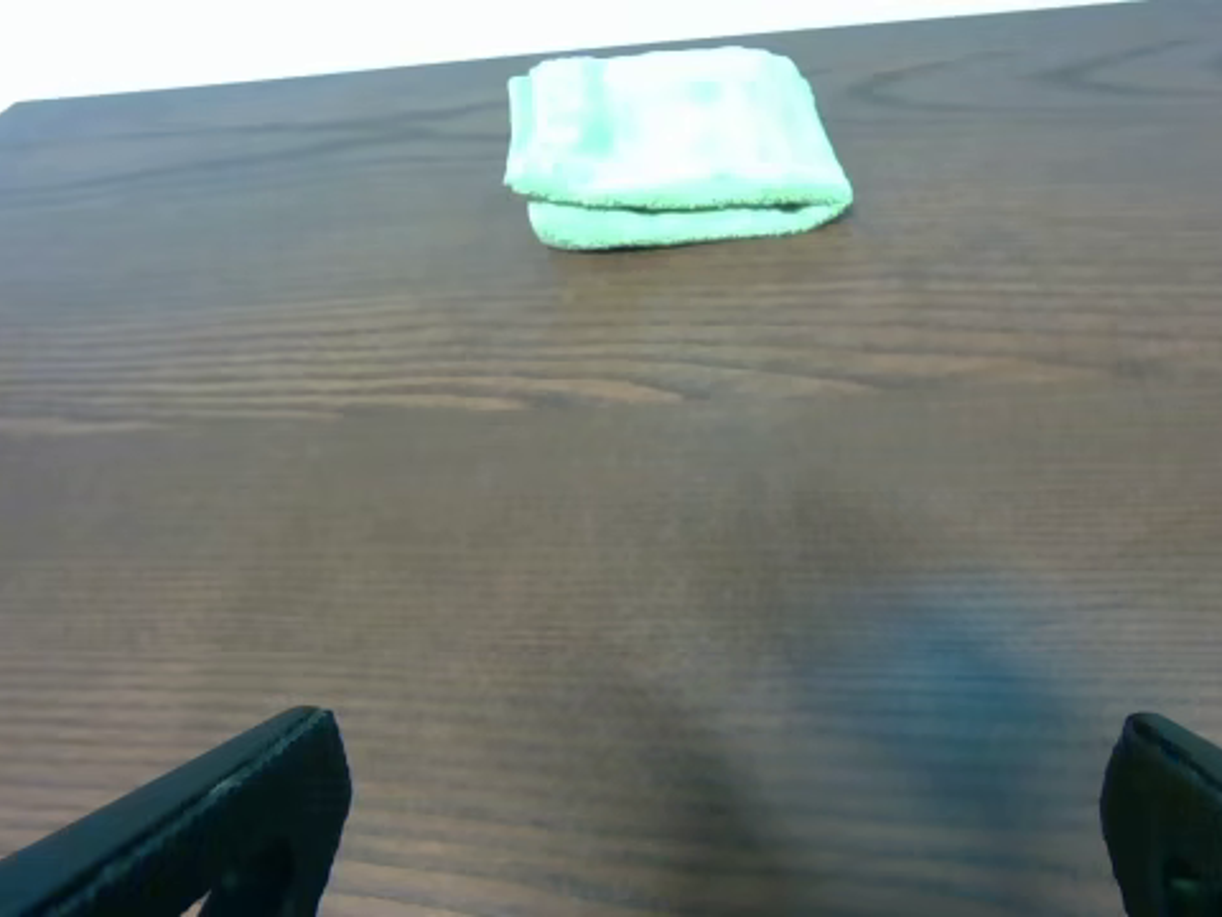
Question: Width across the folded green cloth, please. Report lengths in inches. Reply in plain English.
Answer: Measured across, the folded green cloth comes to 5.9 inches.

